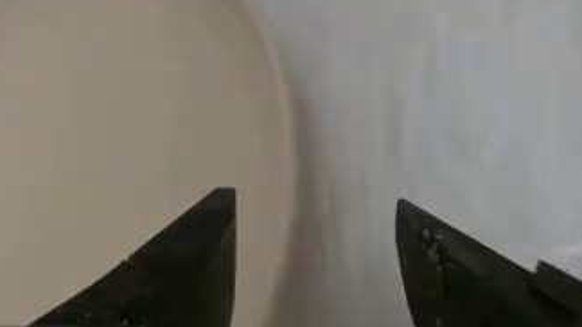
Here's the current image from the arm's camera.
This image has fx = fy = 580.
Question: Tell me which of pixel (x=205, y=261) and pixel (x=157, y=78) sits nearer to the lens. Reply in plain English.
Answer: Depth-wise, of pixel (x=205, y=261) and pixel (x=157, y=78), the nearer is pixel (x=205, y=261).

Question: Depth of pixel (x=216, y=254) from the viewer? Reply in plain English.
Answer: The distance between the lens and pixel (x=216, y=254) is 8.1 cm.

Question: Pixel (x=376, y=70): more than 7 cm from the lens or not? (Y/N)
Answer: Y

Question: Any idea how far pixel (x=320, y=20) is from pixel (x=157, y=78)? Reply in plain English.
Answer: From pixel (x=320, y=20) to pixel (x=157, y=78) it is 5.8 cm.

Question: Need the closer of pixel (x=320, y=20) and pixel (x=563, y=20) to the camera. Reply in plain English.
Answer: Between pixel (x=320, y=20) and pixel (x=563, y=20), the one more in the foreground is pixel (x=563, y=20).

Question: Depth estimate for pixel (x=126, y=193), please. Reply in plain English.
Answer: Measured from the camera, pixel (x=126, y=193) is 18.7 cm away.

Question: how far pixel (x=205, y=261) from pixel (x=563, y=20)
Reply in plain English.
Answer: The actual distance between pixel (x=205, y=261) and pixel (x=563, y=20) is close to 12.8 cm.

